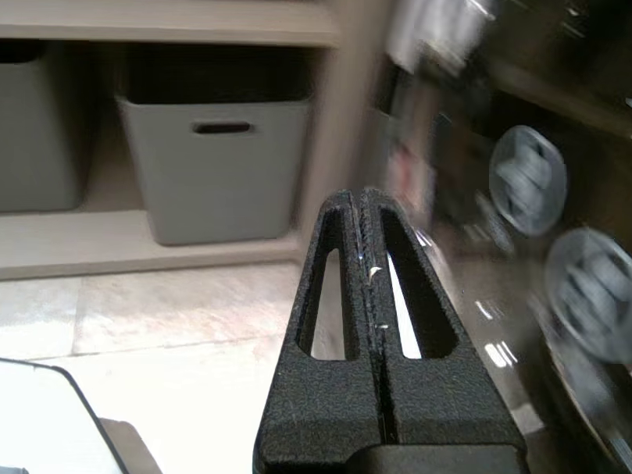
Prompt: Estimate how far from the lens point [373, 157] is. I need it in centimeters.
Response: I'd estimate 53.3 centimeters.

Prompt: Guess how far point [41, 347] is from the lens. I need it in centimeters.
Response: It's about 77.1 centimeters away.

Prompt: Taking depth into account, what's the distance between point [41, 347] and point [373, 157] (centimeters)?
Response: About 59.7 centimeters.

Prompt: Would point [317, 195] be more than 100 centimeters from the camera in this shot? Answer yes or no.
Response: no

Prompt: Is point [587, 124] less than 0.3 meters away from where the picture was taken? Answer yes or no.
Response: yes

